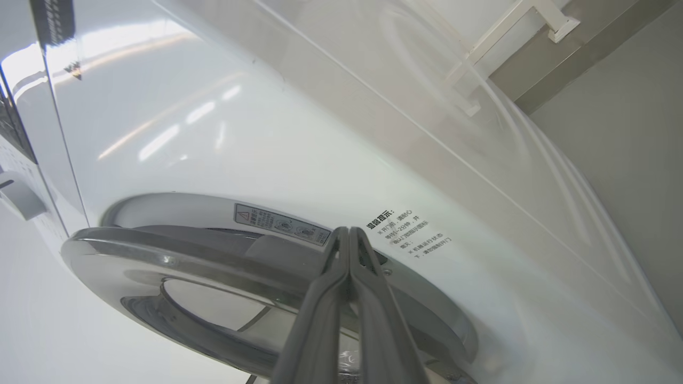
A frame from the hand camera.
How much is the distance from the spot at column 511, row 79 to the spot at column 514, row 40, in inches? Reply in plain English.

distance from the spot at column 511, row 79 to the spot at column 514, row 40 is roughly 4.4 in

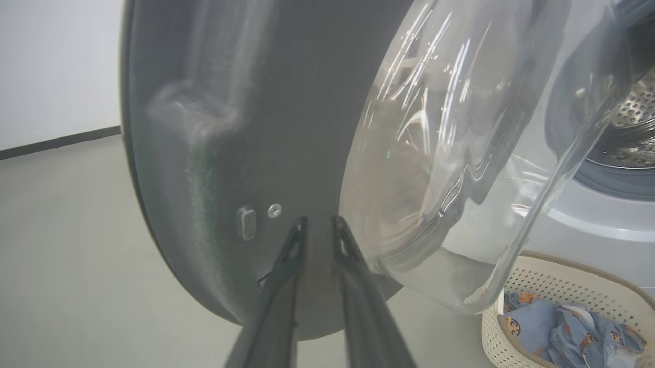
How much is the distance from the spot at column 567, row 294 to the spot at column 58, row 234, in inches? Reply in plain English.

distance from the spot at column 567, row 294 to the spot at column 58, row 234 is roughly 50.5 in

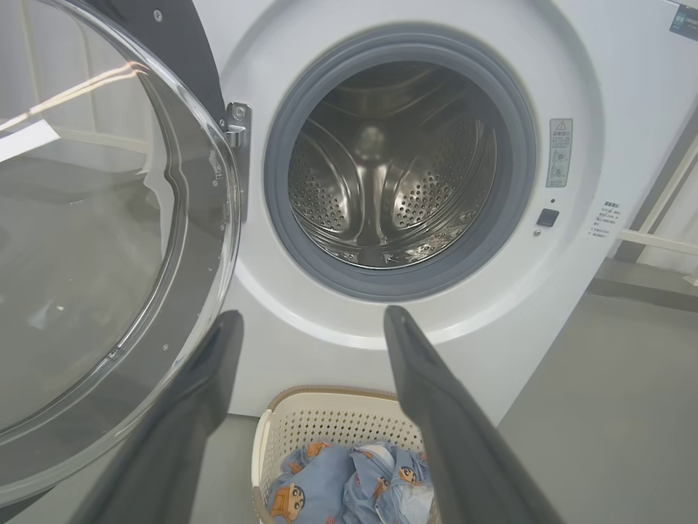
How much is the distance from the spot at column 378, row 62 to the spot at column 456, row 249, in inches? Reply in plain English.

distance from the spot at column 378, row 62 to the spot at column 456, row 249 is roughly 10.0 in

